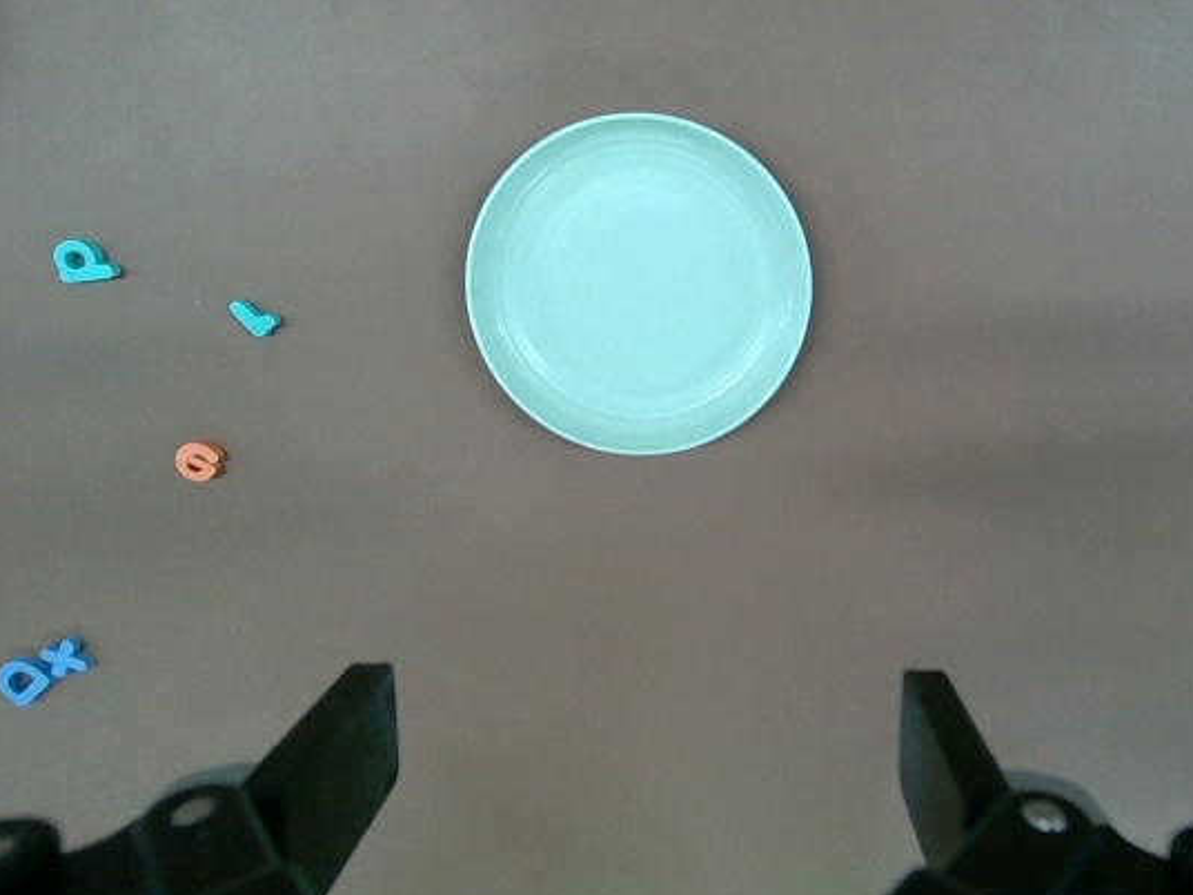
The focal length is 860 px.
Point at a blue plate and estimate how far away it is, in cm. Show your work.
Pixel: (642, 266)
Edge pixels: (466, 283), (811, 283)
Span in pixels = 811 - 466 = 345 px
Actual span ≈ 19.8 cm
Distance = focal length * actual span / span in pixels = 860 * 19.8 / 345 = 49.4 cm
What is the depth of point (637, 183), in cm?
49.7
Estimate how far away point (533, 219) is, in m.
0.498
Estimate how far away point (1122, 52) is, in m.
0.487
